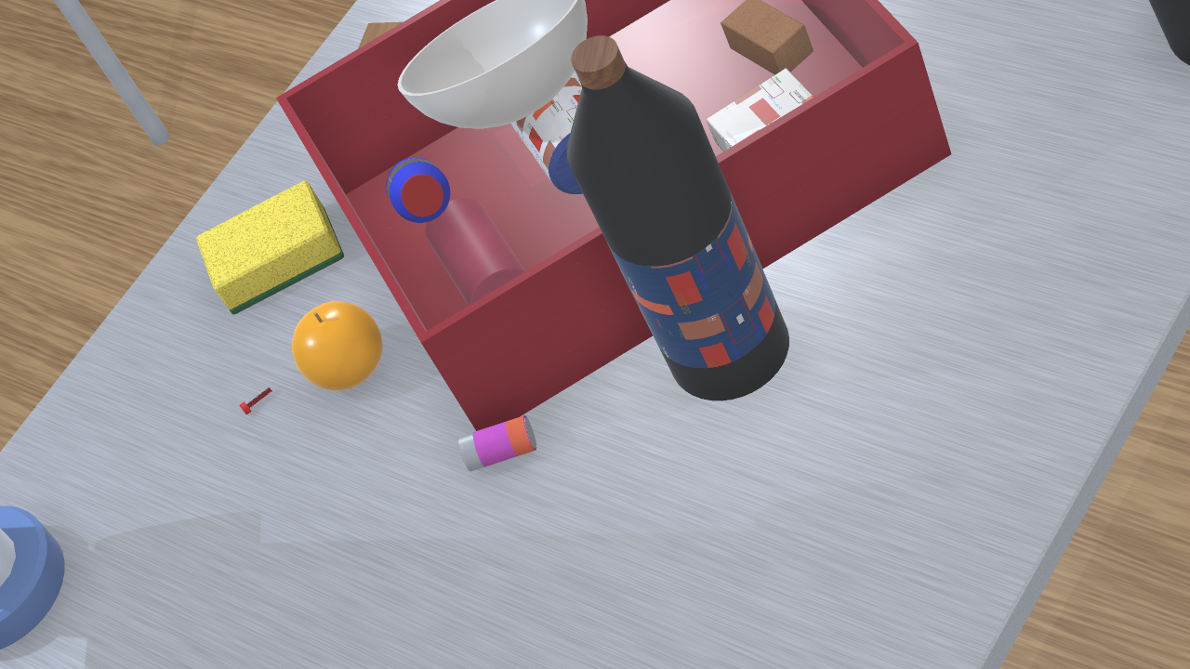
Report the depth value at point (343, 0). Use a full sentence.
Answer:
The distance from the camera to point (343, 0) comes out to 3.51 metres.
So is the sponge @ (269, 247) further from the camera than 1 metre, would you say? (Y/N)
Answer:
Y
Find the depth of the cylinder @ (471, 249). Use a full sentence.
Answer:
Looking through the camera, the cylinder @ (471, 249) is about 1.71 metres away.
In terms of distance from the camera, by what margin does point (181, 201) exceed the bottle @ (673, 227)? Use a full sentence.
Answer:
The distance from the camera to point (181, 201) minus the distance to the bottle @ (673, 227) comes out to 1.88 metres.
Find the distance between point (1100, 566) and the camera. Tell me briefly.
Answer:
The camera depth at point (1100, 566) is 2.53 metres.
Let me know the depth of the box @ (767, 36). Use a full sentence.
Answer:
The image puts the box @ (767, 36) at a depth of 1.77 metres.
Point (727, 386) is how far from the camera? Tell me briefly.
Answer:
Point (727, 386) sits 1.61 metres from the camera.
